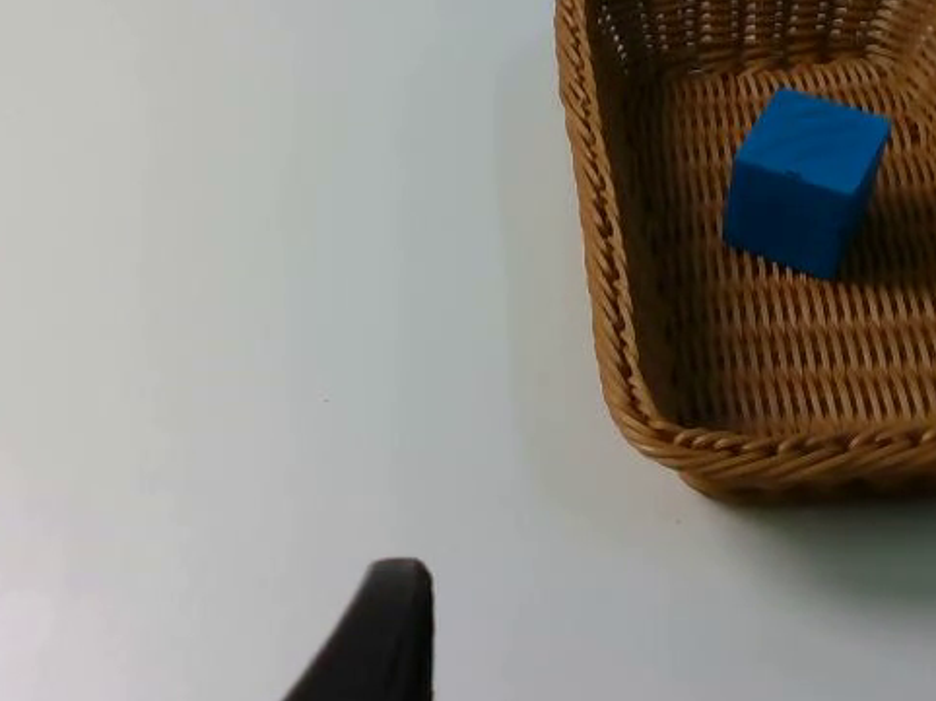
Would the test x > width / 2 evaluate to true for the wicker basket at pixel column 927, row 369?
Yes
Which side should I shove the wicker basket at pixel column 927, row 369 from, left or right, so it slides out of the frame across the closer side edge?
Left
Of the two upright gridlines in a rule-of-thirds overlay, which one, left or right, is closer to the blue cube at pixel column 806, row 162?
Right
